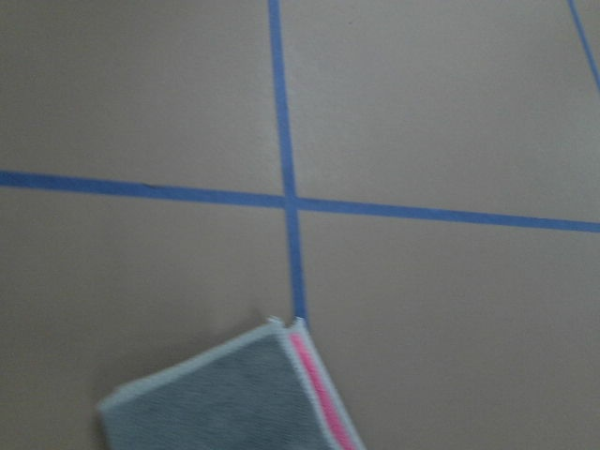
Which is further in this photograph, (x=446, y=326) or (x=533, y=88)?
(x=533, y=88)

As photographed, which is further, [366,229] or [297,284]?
[366,229]

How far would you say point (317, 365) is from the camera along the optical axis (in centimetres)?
28.5

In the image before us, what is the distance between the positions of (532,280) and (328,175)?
206 mm

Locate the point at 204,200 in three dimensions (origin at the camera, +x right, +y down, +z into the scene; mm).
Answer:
(-65, -18, 300)

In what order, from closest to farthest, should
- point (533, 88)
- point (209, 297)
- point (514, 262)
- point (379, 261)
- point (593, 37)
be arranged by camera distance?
point (209, 297)
point (379, 261)
point (514, 262)
point (533, 88)
point (593, 37)

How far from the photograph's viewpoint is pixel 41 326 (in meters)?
0.241

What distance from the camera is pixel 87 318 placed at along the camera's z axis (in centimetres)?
25.0

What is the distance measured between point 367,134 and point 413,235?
0.095m

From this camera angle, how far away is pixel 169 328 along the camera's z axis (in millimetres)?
263

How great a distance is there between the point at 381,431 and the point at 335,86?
27.2cm

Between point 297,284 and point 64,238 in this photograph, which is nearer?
point 64,238

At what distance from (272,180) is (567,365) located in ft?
0.955

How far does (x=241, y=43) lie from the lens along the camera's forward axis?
355mm

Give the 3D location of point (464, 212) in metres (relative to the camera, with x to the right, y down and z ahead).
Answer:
(0.144, -0.013, 0.380)

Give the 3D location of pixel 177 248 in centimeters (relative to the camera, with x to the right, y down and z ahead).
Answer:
(-7.9, 1.4, 28.2)

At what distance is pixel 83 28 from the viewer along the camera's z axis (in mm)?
309

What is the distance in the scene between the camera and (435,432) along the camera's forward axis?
0.302 m

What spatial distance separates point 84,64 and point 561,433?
1.477 feet

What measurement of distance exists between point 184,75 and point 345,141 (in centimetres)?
13.6

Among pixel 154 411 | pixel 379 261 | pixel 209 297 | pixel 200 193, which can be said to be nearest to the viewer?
pixel 154 411

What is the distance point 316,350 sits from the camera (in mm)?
291

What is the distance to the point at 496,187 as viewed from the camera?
1.326 feet
